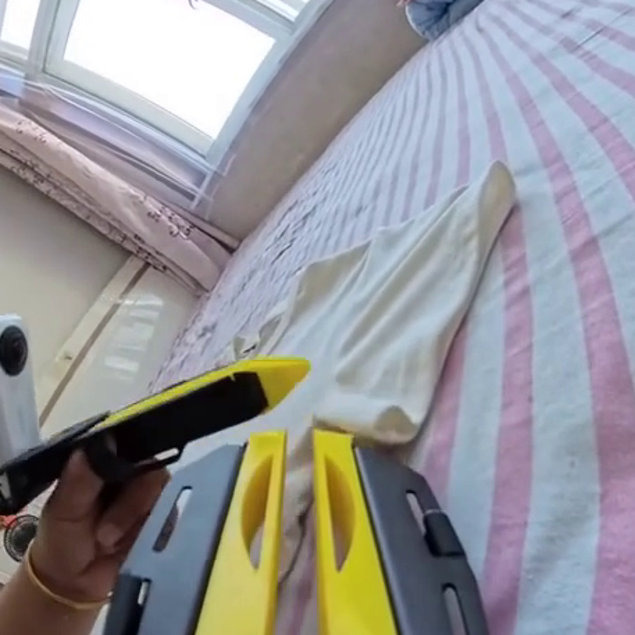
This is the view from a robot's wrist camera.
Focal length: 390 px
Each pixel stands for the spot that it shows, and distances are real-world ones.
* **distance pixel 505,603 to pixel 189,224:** 2.86 m
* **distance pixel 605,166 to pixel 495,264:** 0.10 m
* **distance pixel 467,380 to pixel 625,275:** 0.09 m
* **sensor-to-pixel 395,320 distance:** 0.28 m
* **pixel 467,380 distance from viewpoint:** 0.20 m
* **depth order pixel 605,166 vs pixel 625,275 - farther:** pixel 605,166
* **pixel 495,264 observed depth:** 0.24 m
